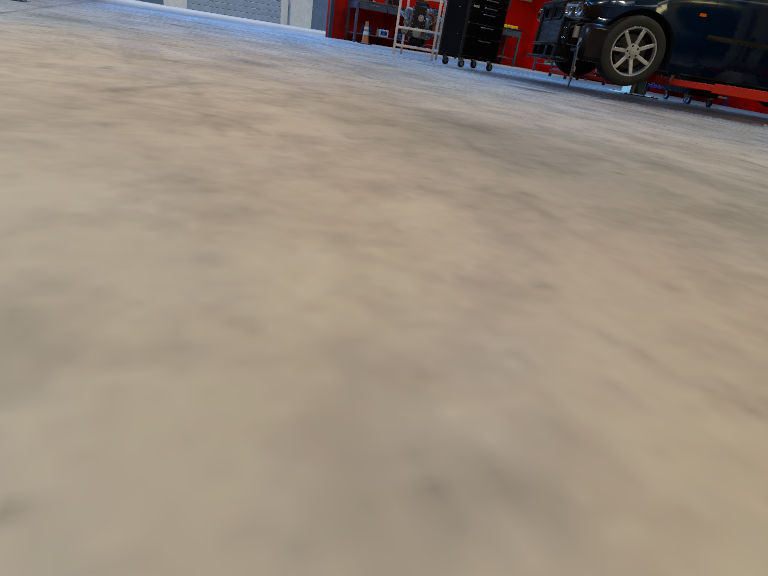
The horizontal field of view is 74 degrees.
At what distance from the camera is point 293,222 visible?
638 mm

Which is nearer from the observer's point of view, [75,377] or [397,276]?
[75,377]

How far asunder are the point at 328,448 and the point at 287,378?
72 millimetres

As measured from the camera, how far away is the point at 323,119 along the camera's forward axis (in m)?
1.38

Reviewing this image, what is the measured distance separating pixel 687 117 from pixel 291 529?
4865 mm

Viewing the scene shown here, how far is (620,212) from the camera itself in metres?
0.94

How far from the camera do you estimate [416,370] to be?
391mm

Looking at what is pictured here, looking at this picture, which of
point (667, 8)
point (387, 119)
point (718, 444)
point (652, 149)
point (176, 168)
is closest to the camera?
point (718, 444)

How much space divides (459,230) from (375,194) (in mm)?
167

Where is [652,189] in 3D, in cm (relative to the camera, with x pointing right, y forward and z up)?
(62.1, 118.1, 22.8)

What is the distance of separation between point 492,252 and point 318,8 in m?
29.31

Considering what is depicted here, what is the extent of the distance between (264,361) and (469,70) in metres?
6.69

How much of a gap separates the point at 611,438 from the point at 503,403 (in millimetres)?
75

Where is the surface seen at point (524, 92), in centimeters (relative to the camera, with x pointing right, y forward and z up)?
(106.9, 388.5, 148.8)

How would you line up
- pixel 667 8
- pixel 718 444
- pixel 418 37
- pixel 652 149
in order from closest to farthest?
pixel 718 444 → pixel 652 149 → pixel 667 8 → pixel 418 37

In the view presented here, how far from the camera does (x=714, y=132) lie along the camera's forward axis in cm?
309.3

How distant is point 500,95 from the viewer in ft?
10.53

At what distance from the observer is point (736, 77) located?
5075mm

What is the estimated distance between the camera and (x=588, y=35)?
4945mm

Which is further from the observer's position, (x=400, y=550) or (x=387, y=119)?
(x=387, y=119)

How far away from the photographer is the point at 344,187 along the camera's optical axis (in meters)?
0.81

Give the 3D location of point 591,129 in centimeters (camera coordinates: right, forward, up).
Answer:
(88.6, 218.0, 67.7)

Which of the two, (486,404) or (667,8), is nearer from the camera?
(486,404)
